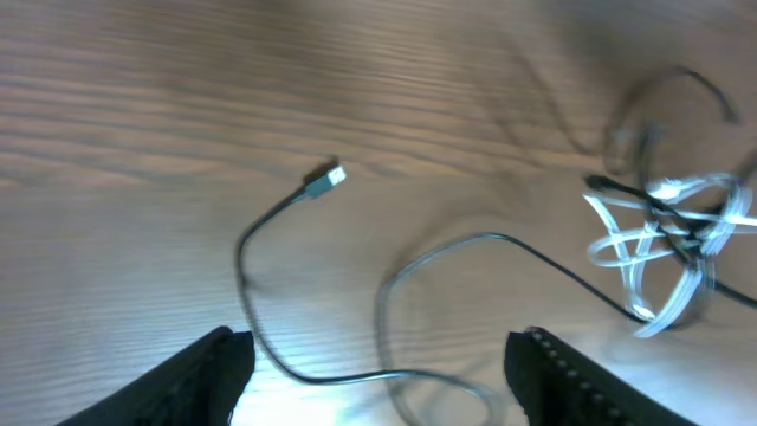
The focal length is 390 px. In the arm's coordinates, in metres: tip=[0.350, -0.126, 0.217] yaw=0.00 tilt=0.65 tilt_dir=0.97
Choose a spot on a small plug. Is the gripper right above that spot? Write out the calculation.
Small plug: pixel (327, 176)
Going straight down, the gripper lands at: (268, 272)
Error right in the picture ≈ 0.044 m
Error up in the picture ≈ 0.079 m
Picture right, in the arm's axes = (cos(yaw), sin(yaw)) = (cos(0.00), sin(0.00)) = (1.000, 0.000)
Picture up, in the arm's axes = (-sin(yaw), cos(yaw)) = (0.000, 1.000)
Move = error right × picture right + error up × picture up = 0.044 × (1.000, 0.000) + 0.079 × (0.000, 1.000) = (0.044, 0.079) m
New position = tip + move = (0.350, -0.126) + (0.044, 0.079) = (0.394, -0.047) m
Length of the move = √(0.044² + 0.079²) = 0.090 m
Lined up (within 0.02 m)? 0.090 ≥ 0.02, so no
